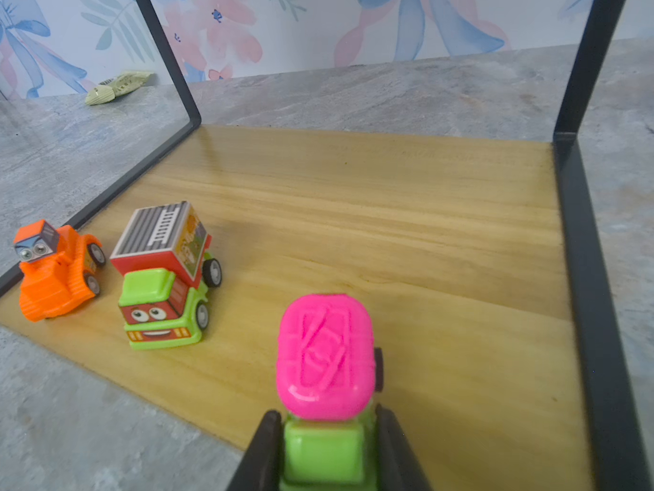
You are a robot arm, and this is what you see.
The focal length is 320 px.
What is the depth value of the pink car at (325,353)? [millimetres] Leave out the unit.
79
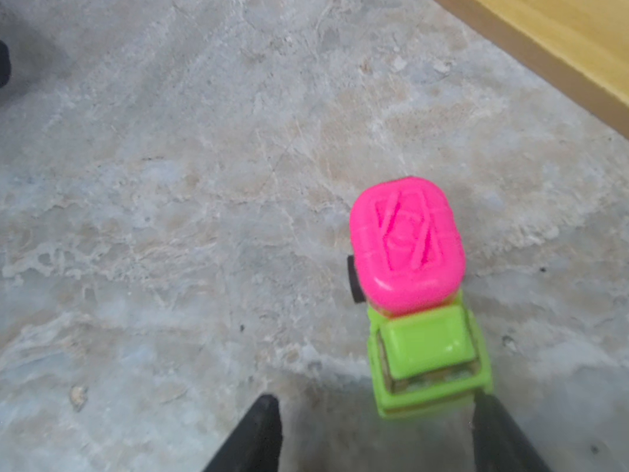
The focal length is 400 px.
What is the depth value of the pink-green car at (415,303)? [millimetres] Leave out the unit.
85
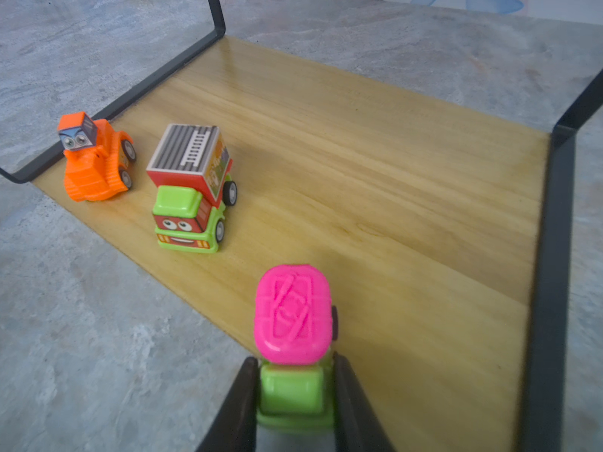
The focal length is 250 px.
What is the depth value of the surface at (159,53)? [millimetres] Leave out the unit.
252
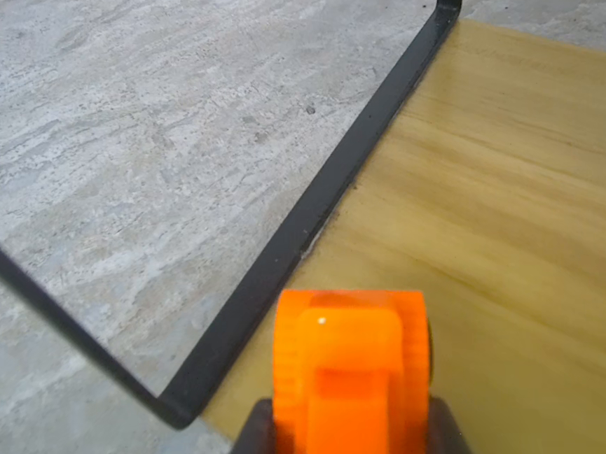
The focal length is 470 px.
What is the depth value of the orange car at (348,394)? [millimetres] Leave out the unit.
74
